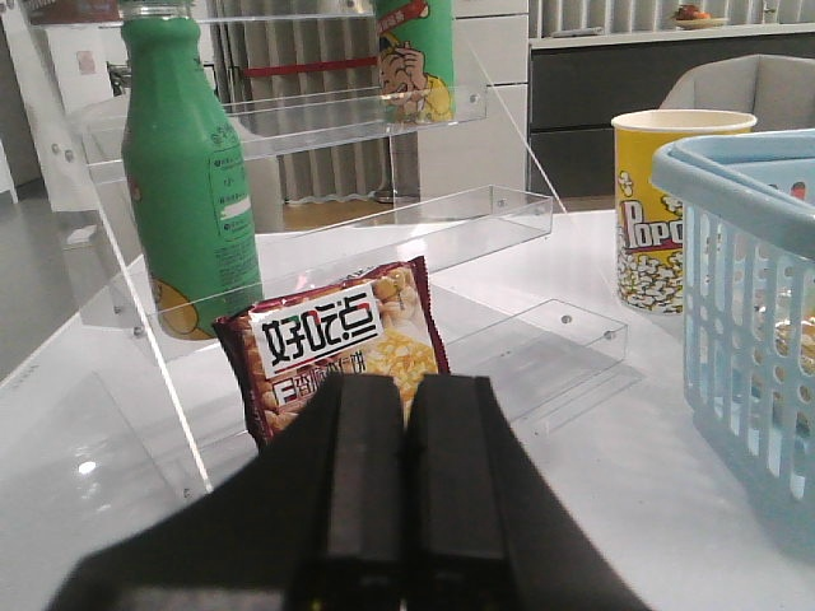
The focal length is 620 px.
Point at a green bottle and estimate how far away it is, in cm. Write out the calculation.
Position in the image: (189, 178)
Edges: (126, 177), (244, 153)
Apparent span = sqrt((244 - 126)^2 + (177 - 153)^2) = 120 px
True span: about 6.5 cm
Depth = focal length * true span / apparent span = 620 * 6.5 / 120 = 33.6 cm
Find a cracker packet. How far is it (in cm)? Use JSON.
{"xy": [338, 344], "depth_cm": 36.8}
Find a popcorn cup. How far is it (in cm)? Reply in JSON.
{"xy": [664, 209], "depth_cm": 55.8}
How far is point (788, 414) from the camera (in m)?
0.317
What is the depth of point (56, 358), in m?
0.587
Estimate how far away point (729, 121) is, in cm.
55.9
